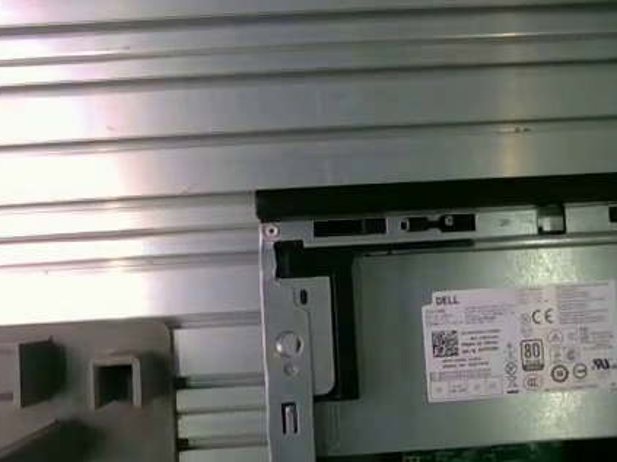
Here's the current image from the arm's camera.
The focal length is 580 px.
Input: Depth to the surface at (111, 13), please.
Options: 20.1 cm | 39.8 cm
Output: 39.8 cm
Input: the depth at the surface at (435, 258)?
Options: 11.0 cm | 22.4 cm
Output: 22.4 cm
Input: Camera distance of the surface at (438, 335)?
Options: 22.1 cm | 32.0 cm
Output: 22.1 cm
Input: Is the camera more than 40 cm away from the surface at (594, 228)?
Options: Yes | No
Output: No
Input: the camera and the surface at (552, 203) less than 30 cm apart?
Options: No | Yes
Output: Yes
